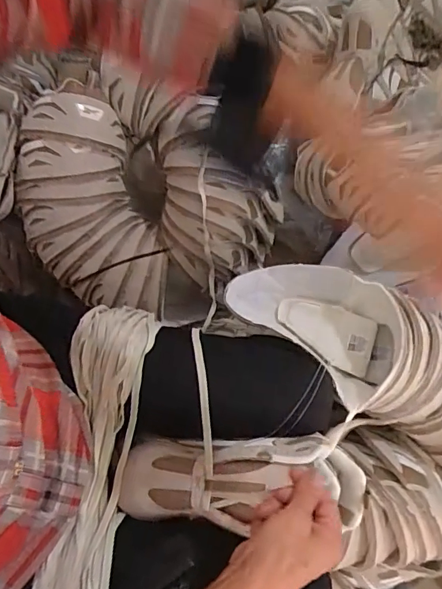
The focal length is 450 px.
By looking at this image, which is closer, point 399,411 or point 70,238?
point 399,411

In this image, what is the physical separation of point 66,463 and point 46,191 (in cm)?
40.7

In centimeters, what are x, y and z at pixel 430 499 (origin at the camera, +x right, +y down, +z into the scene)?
(25.2, 24.6, 54.3)

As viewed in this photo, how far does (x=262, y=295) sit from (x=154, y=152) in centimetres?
29.3

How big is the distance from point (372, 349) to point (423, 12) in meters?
0.623

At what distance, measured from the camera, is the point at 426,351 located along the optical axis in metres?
0.564

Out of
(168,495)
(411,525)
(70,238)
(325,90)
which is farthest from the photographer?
(325,90)

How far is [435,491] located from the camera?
0.549m

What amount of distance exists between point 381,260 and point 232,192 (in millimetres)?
376

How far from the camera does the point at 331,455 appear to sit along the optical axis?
504 millimetres

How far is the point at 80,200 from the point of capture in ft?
2.193

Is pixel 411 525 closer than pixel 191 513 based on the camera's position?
No

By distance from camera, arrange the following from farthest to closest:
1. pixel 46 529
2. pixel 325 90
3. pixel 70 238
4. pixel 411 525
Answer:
pixel 325 90 > pixel 70 238 > pixel 411 525 > pixel 46 529

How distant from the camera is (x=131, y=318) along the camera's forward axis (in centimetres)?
52.1

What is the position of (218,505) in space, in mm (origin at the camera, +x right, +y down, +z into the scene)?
(-3, 209, 447)

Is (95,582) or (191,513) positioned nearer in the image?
(95,582)

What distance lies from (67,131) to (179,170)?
166 mm

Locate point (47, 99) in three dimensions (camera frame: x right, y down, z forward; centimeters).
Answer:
(-24.2, -27.1, 62.9)

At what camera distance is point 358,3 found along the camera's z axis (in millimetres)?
814

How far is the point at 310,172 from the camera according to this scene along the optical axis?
0.759m

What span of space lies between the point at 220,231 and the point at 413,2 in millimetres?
560

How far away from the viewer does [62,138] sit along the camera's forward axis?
0.632 m

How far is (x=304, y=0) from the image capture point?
2.806 ft
